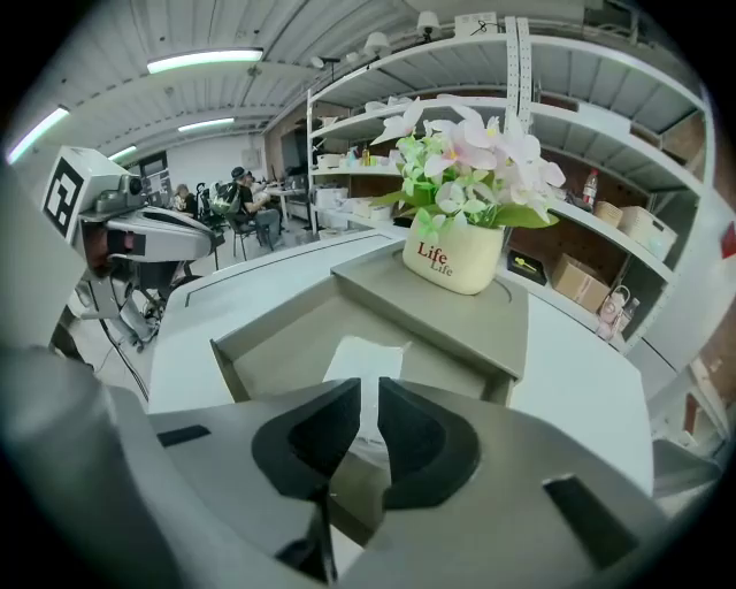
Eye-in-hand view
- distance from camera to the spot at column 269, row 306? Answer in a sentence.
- The spot at column 269, row 306 is at a depth of 23.7 cm.
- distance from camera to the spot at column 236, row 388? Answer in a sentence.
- The spot at column 236, row 388 is at a depth of 11.8 cm.
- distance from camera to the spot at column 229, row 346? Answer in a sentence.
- The spot at column 229, row 346 is at a depth of 14.8 cm.
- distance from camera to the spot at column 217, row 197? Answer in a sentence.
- The spot at column 217, row 197 is at a depth of 139.8 cm.
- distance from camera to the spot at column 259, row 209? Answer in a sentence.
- The spot at column 259, row 209 is at a depth of 194.5 cm.
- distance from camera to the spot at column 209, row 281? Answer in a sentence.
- The spot at column 209, row 281 is at a depth of 28.1 cm.
